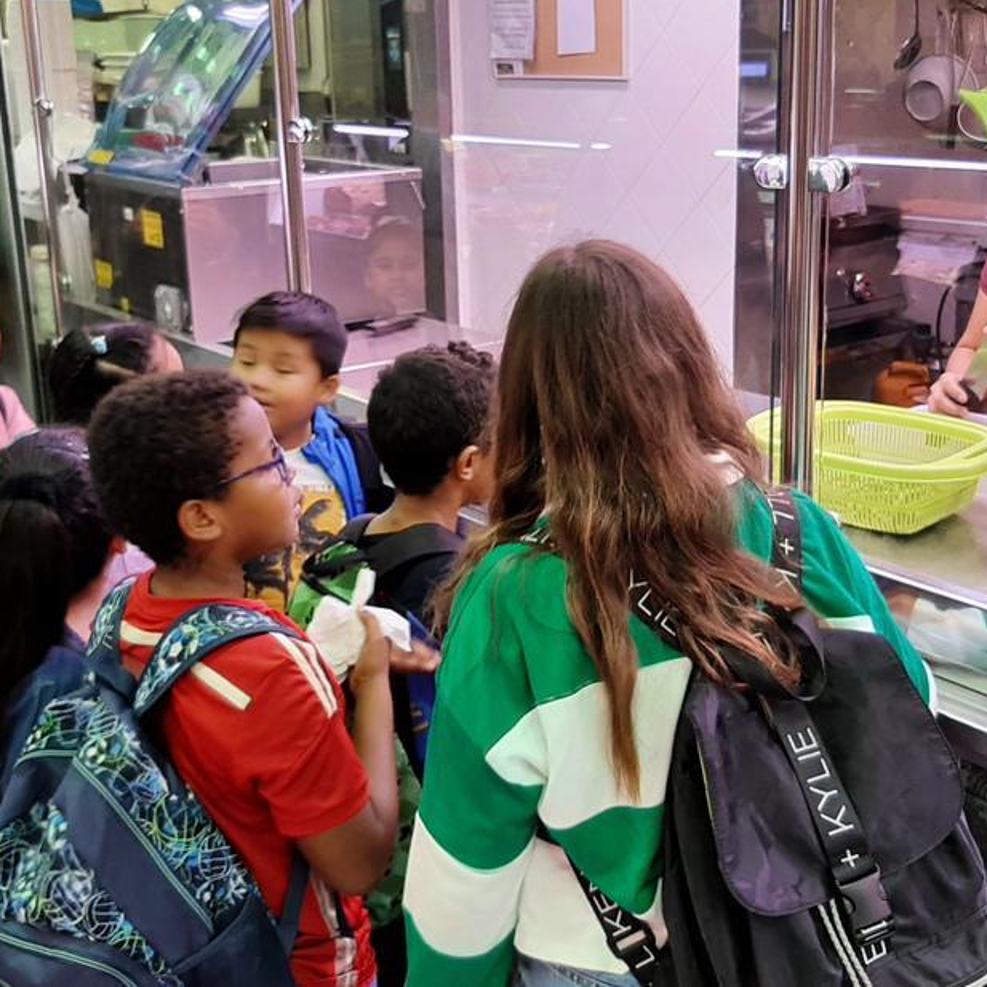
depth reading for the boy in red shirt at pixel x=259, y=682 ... 2.14 metres
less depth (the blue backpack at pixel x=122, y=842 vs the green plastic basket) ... the blue backpack
